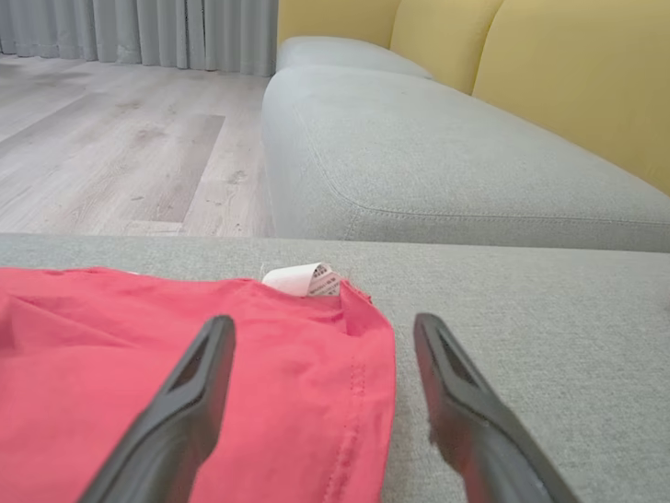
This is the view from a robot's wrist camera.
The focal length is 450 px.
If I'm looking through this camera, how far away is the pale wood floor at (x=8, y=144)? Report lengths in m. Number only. 1.521
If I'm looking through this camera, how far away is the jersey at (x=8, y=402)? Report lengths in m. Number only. 0.131
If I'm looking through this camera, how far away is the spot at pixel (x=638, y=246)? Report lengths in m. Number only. 0.606
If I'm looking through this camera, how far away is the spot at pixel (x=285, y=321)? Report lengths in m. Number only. 0.206
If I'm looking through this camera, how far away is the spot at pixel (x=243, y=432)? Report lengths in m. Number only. 0.135
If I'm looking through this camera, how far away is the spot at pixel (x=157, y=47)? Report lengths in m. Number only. 3.208
